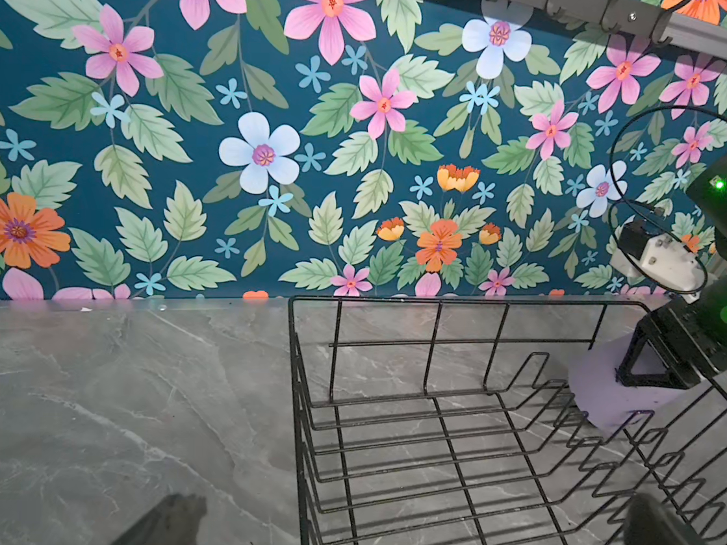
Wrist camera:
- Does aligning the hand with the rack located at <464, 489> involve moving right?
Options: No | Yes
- Yes
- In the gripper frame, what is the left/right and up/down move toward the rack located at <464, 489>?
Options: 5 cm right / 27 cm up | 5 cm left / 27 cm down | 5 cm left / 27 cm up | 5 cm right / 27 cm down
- 5 cm right / 27 cm down
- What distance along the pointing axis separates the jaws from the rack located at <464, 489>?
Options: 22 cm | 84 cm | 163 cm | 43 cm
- 22 cm
